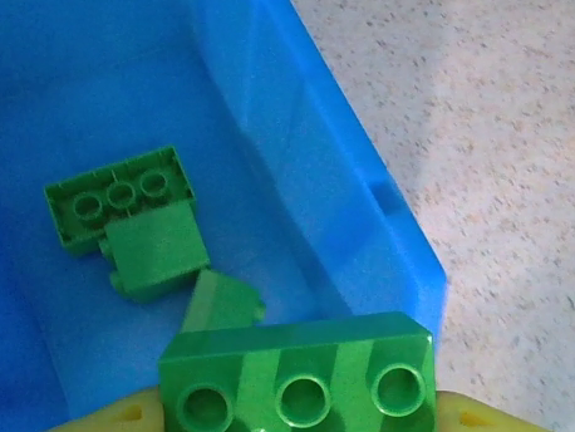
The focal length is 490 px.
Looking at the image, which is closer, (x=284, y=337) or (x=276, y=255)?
(x=284, y=337)

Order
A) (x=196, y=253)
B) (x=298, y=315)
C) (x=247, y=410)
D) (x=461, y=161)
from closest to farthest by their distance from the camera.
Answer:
(x=247, y=410) → (x=196, y=253) → (x=298, y=315) → (x=461, y=161)

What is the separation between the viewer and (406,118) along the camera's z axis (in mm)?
297

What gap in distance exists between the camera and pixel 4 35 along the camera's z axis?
0.24 m

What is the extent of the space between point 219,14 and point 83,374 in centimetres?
17.5

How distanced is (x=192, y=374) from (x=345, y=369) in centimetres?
2.6

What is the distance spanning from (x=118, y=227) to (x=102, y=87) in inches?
3.90

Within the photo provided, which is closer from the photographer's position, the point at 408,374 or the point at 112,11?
the point at 408,374

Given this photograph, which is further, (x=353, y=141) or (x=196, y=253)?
(x=196, y=253)

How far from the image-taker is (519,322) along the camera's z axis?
0.856ft

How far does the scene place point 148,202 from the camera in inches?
9.36

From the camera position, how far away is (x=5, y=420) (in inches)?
6.10

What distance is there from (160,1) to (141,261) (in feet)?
0.47

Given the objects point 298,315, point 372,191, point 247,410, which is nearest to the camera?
point 247,410

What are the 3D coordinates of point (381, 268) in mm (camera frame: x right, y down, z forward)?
(31, 18, 163)

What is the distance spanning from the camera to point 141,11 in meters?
0.26

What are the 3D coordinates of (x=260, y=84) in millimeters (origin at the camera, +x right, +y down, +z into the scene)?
(-11, -55, 210)

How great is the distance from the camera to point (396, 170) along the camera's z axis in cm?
28.4

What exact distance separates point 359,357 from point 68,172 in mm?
220

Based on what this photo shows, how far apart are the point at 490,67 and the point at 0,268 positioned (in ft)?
0.99

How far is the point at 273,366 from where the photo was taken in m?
0.08

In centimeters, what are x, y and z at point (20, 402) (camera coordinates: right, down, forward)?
(-9.6, 6.7, 17.2)

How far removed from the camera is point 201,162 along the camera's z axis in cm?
26.6
